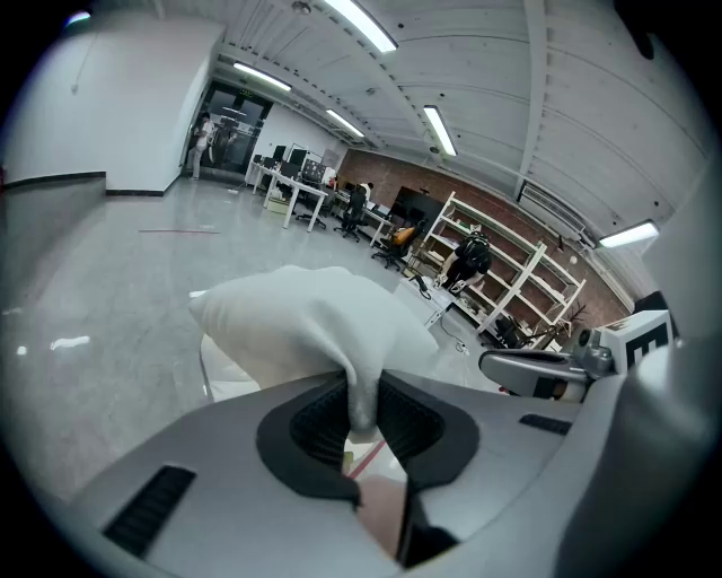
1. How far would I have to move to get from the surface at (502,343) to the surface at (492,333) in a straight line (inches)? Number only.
12.0
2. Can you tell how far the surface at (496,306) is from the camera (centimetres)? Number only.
261.7
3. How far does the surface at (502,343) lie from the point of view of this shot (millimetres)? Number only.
2351
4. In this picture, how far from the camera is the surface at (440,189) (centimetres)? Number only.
363.7
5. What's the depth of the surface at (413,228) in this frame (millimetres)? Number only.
2961
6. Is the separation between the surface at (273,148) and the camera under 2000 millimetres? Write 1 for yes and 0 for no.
0
